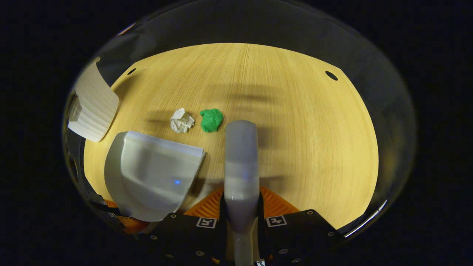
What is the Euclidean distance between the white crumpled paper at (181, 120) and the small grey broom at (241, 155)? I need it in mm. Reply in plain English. distance from the white crumpled paper at (181, 120) to the small grey broom at (241, 155) is roughly 113 mm
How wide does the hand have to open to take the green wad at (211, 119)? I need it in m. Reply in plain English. The breadth of the green wad at (211, 119) is about 0.033 m.
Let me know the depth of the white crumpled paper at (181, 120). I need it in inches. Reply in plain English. Measured from the camera, the white crumpled paper at (181, 120) is 6.6 in away.
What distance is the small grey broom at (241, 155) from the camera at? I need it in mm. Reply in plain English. Along the camera's viewing axis, the small grey broom at (241, 155) is 114 mm out.
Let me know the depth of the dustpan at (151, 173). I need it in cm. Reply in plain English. From the lens, the dustpan at (151, 173) is about 15.4 cm away.
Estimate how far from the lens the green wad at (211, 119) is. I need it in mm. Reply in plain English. The estimated depth of the green wad at (211, 119) from the camera is 168 mm.
